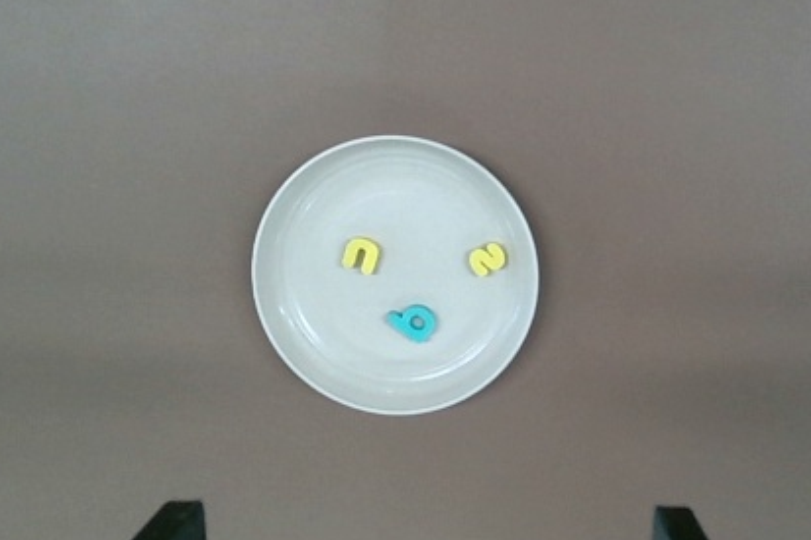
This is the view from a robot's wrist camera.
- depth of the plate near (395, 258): 545 millimeters.
